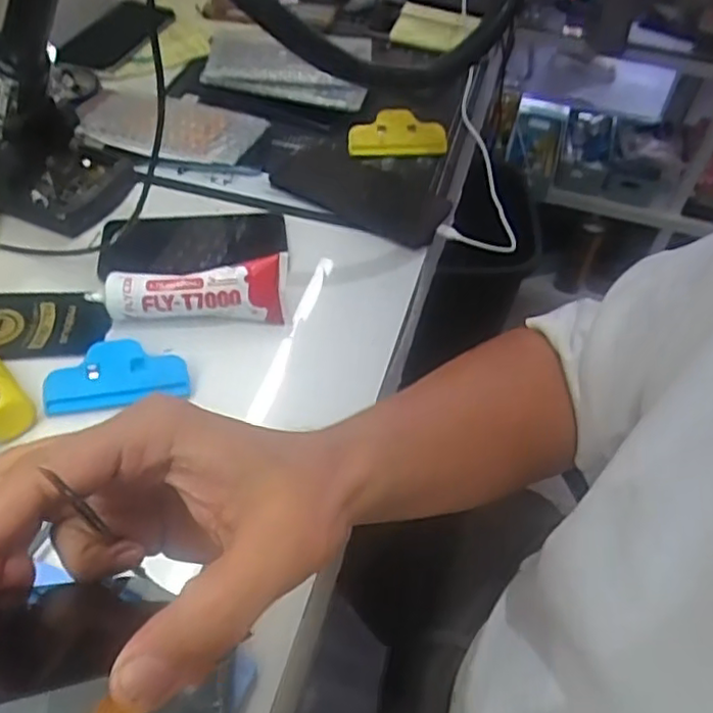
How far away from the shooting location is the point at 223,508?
0.747 feet

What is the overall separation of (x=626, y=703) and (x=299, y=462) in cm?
17.4

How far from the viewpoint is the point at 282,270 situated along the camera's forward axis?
0.525 meters

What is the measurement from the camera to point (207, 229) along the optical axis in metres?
0.627

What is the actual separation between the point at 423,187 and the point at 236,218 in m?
0.198

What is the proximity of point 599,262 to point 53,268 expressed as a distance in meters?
1.239

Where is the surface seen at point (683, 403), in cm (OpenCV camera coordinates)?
(14.8, 2.2, 30.0)

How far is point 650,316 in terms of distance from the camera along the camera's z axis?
0.347 meters

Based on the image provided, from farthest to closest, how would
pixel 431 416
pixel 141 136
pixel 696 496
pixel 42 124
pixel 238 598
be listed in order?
pixel 141 136
pixel 42 124
pixel 431 416
pixel 696 496
pixel 238 598

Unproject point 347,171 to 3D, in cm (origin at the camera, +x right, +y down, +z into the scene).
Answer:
(-0.9, -19.2, 68.6)

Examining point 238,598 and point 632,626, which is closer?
point 238,598

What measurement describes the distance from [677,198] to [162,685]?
1.498 metres

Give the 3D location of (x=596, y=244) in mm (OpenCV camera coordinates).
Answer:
(528, -247, 1459)

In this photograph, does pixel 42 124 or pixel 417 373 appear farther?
pixel 417 373

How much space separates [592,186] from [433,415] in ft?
4.018

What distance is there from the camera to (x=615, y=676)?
28.9 centimetres

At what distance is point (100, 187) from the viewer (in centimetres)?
61.5

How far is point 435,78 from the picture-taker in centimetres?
43.6

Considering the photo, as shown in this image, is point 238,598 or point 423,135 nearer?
point 238,598

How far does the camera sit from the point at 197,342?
1.766 feet

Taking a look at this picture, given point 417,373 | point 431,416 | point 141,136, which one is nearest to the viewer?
point 431,416

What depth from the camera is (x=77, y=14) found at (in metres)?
0.886

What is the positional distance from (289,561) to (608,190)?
1.386 m
